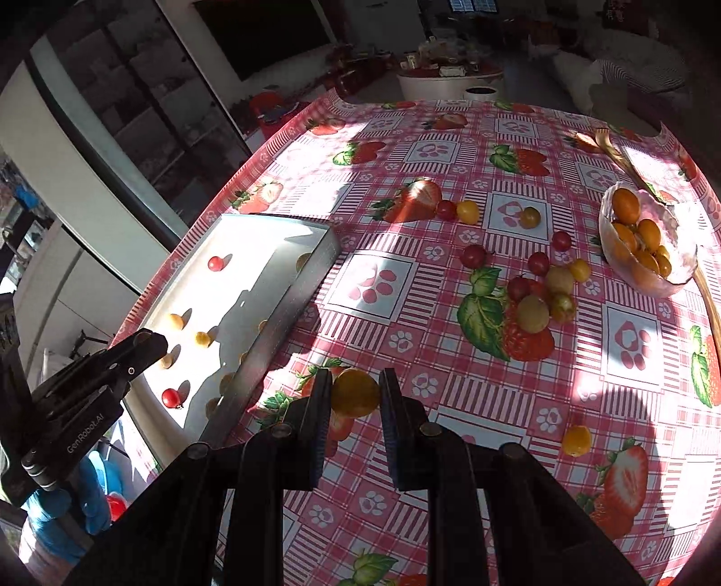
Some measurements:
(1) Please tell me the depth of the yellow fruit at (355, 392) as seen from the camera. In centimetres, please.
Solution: 11.6 centimetres
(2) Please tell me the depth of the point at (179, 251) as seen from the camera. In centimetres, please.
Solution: 33.9 centimetres
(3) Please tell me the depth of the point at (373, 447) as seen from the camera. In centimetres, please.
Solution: 17.7 centimetres
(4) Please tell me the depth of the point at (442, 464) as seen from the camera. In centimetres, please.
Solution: 6.1 centimetres
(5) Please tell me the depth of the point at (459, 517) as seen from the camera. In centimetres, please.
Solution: 4.3 centimetres
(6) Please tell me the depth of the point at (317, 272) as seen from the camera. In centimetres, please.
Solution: 26.3 centimetres
